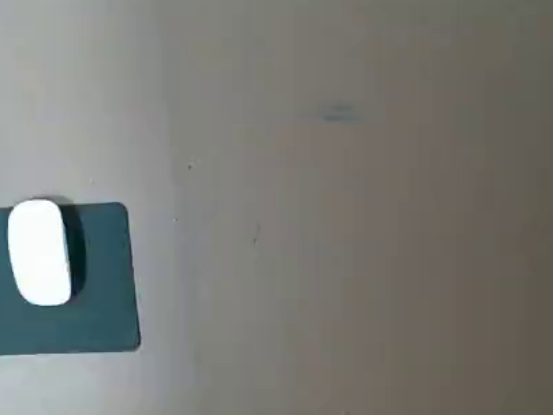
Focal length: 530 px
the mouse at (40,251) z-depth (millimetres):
564
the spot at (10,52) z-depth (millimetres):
566
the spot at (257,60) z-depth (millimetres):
549
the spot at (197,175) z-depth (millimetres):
561
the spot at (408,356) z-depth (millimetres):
558
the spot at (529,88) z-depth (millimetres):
532
